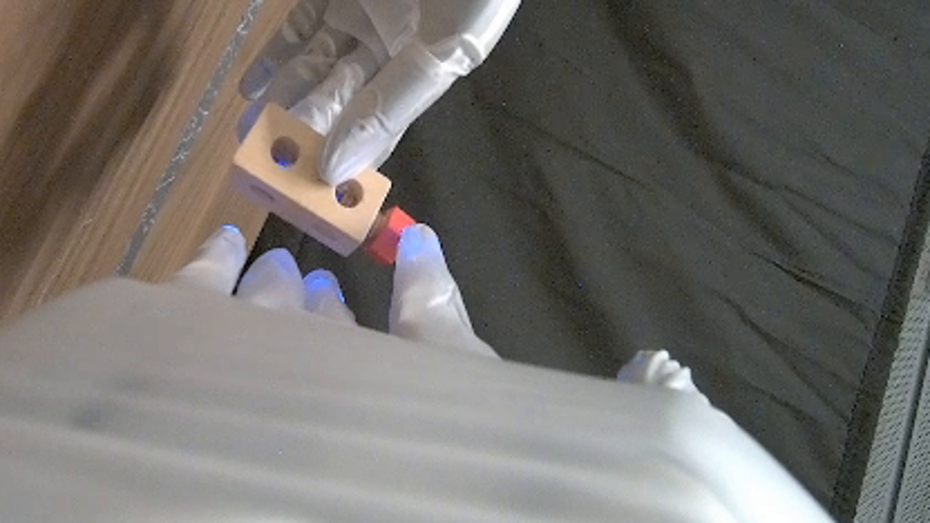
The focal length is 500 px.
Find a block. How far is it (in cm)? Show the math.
Pixel: (314, 177)
Edge pixels: (244, 140), (372, 223)
Span in pixels = sqrt((372 - 244)**2 + (223 - 140)**2) = 153 px
True span ~ 6.1 cm
Distance = focal length * true span / span in pixels = 500 * 6.1 / 153 = 19.9 cm
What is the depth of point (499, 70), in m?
0.693
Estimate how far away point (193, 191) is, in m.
0.414
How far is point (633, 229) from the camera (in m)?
0.664
